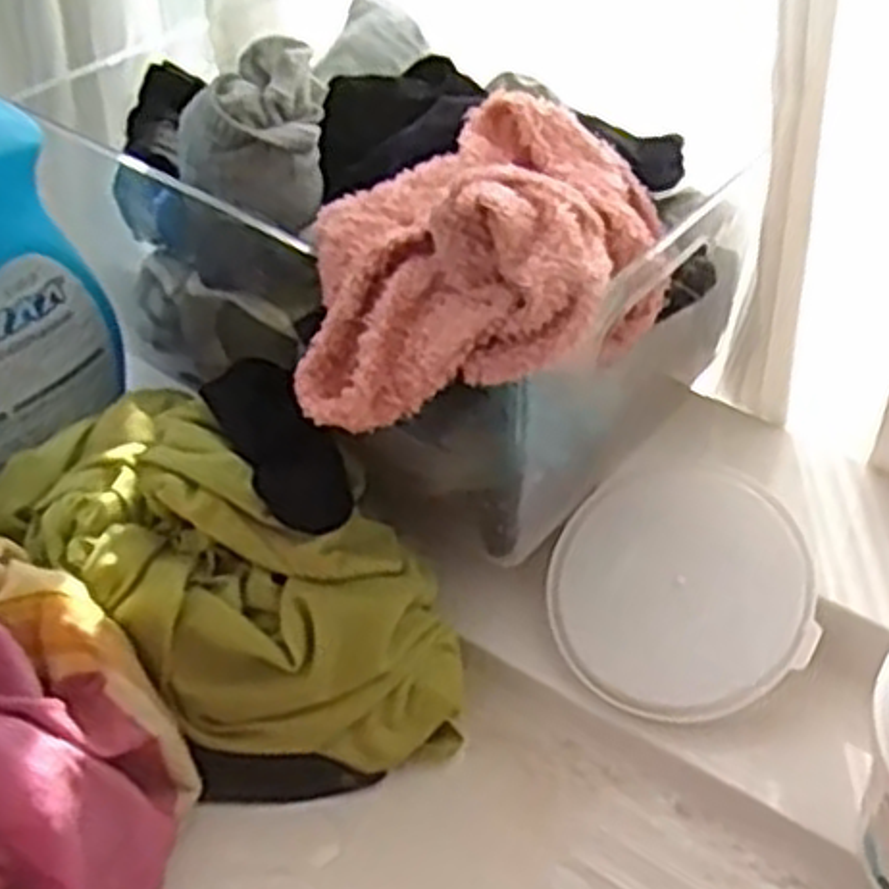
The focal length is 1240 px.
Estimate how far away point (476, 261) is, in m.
0.480
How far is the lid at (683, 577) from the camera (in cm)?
59.3
